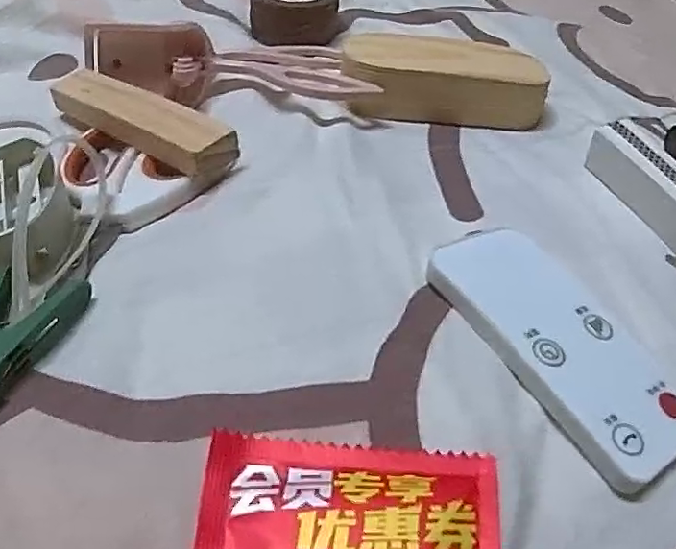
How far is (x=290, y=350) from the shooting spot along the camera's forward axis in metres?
0.145

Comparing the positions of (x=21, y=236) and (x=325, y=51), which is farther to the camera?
(x=325, y=51)

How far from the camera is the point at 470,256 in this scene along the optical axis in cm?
16.3

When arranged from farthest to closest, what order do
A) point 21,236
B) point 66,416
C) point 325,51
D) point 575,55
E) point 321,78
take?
1. point 575,55
2. point 325,51
3. point 321,78
4. point 21,236
5. point 66,416

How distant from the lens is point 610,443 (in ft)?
0.402

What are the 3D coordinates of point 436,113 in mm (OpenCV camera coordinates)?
(38, -65, 227)

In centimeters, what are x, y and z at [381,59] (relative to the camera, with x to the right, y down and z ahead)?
(1.6, -8.6, 22.1)

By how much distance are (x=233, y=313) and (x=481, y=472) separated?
0.074 meters

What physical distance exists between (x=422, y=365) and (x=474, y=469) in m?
0.032

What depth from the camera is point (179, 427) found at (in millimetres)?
128

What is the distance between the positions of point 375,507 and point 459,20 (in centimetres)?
25.8

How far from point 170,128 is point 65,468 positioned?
0.114 m

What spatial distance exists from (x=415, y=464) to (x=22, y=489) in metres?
0.090

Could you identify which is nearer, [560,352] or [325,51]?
[560,352]

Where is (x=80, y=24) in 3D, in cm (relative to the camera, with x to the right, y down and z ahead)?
(-12.6, -13.5, 26.2)

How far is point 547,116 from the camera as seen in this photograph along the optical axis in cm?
24.1

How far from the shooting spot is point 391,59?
0.724ft

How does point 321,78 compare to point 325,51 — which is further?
point 325,51

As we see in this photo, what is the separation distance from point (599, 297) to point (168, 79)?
0.176 meters

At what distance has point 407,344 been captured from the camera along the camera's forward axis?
0.148m

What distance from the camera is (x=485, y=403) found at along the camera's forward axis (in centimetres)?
13.6

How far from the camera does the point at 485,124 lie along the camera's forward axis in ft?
0.757

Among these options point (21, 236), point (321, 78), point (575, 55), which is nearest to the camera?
point (21, 236)
